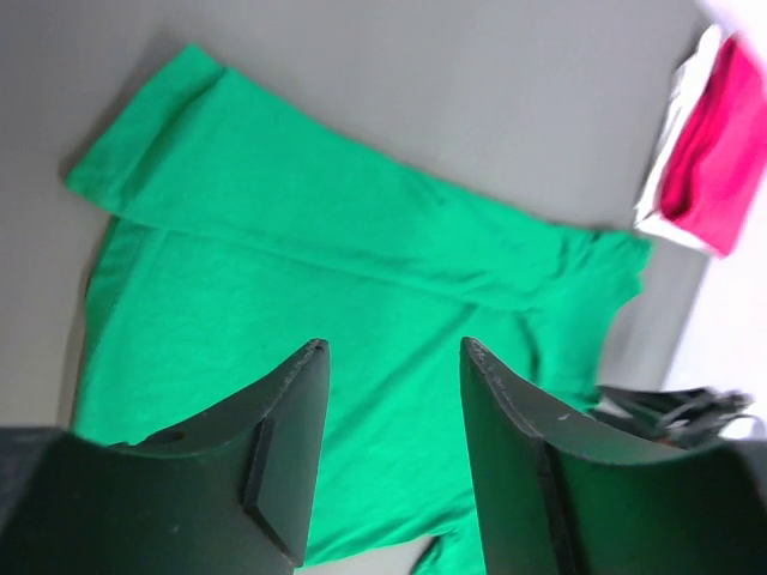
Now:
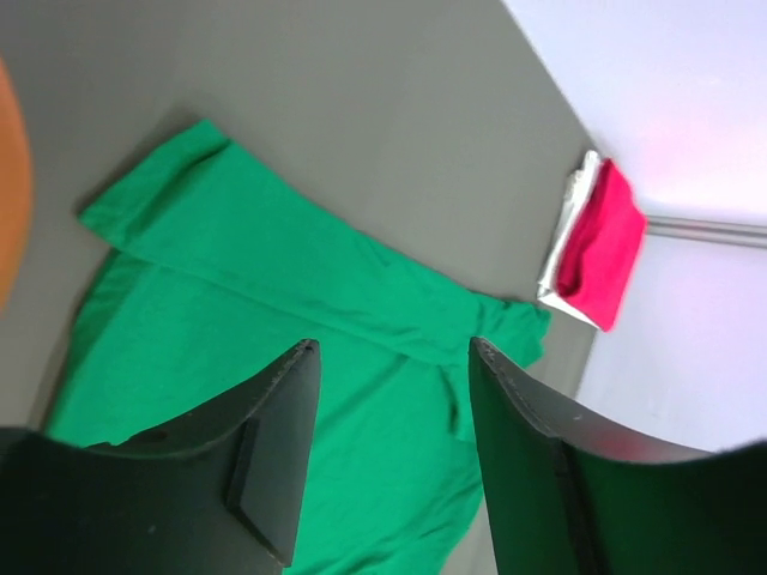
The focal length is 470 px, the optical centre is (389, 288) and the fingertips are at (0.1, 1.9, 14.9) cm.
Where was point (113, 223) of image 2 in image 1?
[104, 186]
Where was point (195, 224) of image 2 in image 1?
[201, 177]
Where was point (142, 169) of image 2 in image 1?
[127, 117]
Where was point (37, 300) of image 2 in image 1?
[40, 279]
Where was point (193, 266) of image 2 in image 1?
[207, 226]
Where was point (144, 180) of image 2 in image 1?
[131, 130]
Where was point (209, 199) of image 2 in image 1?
[211, 145]
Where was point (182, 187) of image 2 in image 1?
[177, 135]
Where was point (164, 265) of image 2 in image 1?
[172, 228]
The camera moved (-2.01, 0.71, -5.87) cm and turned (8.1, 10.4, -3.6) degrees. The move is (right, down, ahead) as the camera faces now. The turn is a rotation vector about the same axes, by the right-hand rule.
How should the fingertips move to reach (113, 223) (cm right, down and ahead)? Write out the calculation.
Same point in image 1: (104, 186)
Lens distortion: small
Without the rotation = (104, 186) rotated by (-8.1, -10.4, 3.6) degrees = (-13, 222)
Shift in x = -13 - 113 = -126 px
Pixels from centre = -13 - 389 = -402 px
Depth = (focal length · move right - pixels from centre · move ahead) / shift = (470 · (-2.01) - (-402) · (-5.87)) / (-126) = (-944.7 - 2359.74) / (-126) = -3304.44 / (-126) = 26.2 cm
Right of the camera ≈ -15.6 cm
Down from the camera ≈ -3.7 cm
From the fingertips = (right, down, depth) - fingertips = (-15.6, -3.7, 26.2) - (0.1, 1.9, 14.9) = (-15.7, -5.6, 11.3) cm
If I closed now, would that point be between the fingertips? no
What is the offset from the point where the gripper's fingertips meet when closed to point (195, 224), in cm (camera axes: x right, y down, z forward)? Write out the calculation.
Same point in image 1: (201, 177)
Lens distortion: small
Without the rotation = (201, 177) rotated by (-8.1, -10.4, 3.6) degrees = (106, 223)
Shift in x = 106 - 195 = -89 px
Pixels from centre = 106 - 389 = -283 px
Depth = (focal length · move right - pixels from centre · move ahead) / shift = (470 · (-2.01) - (-283) · (-5.87)) / (-89) = (-944.7 - 1661.21) / (-89) = -2605.91 / (-89) = 29.3 cm
Right of the camera = (x - centre x) · depth / focal length = (195 - 389) · 29.3 / 470 = -12.1 cm
Down from the camera = (y - centre y) · depth / focal length = (224 - 288) · 29.3 / 470 = -4.0 cm
From the fingertips = (right, down, depth) - fingertips = (-12.1, -4.0, 29.3) - (0.1, 1.9, 14.9) = (-12.2, -5.9, 14.4) cm
If I closed now, would that point be between the fingertips? no
